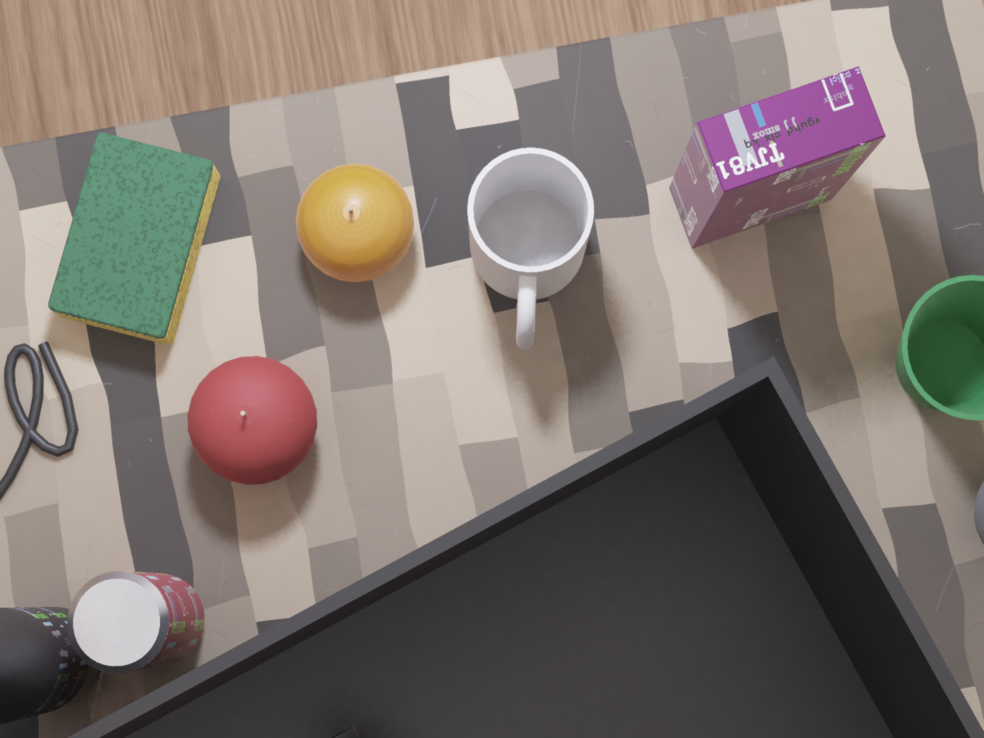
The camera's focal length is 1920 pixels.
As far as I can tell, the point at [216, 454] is 108cm from the camera.
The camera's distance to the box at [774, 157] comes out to 100cm.
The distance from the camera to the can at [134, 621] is 100cm.
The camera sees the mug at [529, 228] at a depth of 115cm.
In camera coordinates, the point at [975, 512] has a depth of 111cm.
